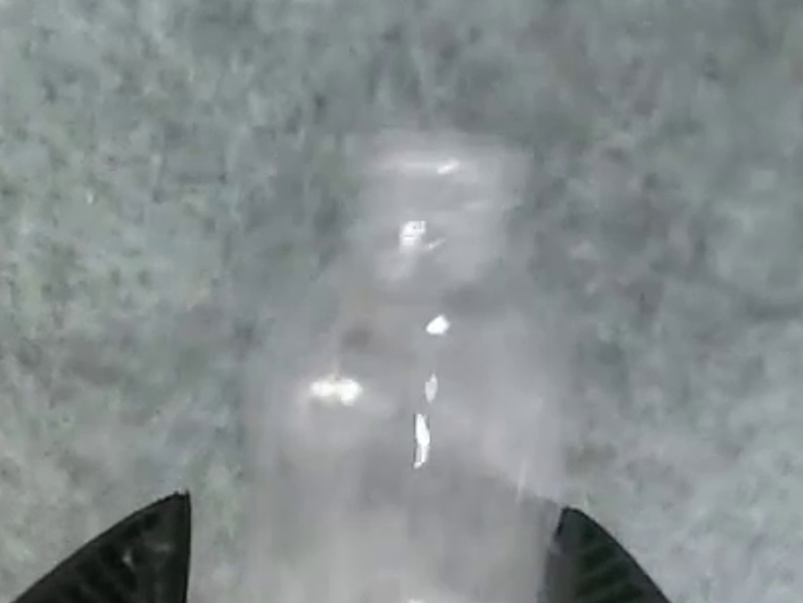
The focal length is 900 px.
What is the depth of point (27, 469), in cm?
15.1
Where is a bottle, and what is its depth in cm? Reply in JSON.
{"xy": [404, 433], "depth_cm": 14.0}
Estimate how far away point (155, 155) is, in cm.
13.2
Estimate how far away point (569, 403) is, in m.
0.147
